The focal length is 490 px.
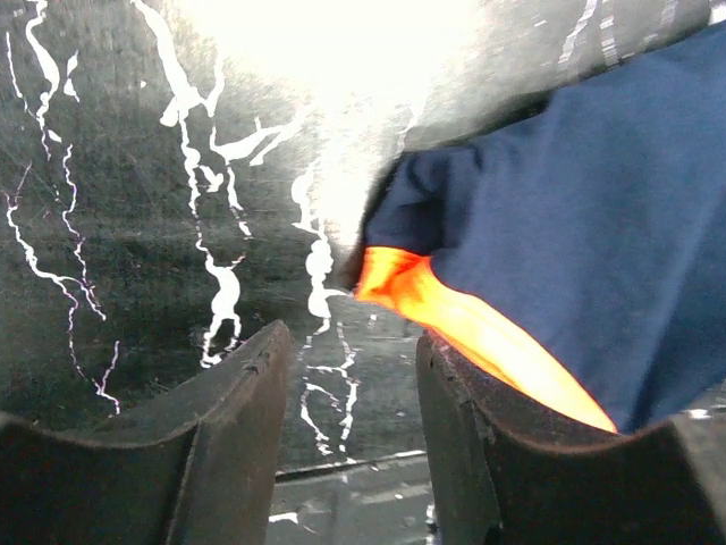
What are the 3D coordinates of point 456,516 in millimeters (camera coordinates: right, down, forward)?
(17, 45, 91)

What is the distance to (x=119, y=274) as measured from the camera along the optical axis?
0.504 ft

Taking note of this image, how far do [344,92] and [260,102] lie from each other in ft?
0.09

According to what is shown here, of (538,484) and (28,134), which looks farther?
(28,134)

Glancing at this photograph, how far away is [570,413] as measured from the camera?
204 mm

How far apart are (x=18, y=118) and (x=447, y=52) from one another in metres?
0.13

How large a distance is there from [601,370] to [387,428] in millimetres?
97

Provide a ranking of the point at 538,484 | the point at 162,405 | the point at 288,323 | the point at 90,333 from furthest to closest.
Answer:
the point at 288,323 → the point at 90,333 → the point at 162,405 → the point at 538,484

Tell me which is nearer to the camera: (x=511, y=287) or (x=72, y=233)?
(x=72, y=233)

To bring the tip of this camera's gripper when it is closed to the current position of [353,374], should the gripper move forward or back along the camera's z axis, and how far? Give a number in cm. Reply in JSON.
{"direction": "forward", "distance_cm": 4.5}

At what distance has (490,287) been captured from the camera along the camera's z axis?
0.568ft

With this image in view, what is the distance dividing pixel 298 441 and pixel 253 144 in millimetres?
116

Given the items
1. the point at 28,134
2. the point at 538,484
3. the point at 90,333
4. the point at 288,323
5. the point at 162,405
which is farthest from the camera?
the point at 288,323

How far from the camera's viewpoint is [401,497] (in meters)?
0.23

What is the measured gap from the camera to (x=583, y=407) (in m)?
0.21

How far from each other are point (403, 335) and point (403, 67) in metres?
0.10

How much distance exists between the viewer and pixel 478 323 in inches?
6.71

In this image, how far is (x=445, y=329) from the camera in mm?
167

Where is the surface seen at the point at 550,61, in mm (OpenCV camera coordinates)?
(68, -76, 178)

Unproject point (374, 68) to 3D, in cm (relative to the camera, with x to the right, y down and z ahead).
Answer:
(0.4, -6.6, 15.8)

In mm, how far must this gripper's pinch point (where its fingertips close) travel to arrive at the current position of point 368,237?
40

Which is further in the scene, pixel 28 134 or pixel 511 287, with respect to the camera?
pixel 511 287

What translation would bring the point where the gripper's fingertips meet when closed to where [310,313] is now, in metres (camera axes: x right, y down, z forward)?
(-0.016, -0.004, 0.030)

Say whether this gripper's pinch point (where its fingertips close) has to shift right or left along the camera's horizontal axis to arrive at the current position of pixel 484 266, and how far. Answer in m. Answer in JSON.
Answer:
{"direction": "right", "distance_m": 0.045}

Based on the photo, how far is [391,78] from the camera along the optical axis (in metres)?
0.16

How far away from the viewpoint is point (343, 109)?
0.523 ft

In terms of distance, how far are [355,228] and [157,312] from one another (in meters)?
0.07
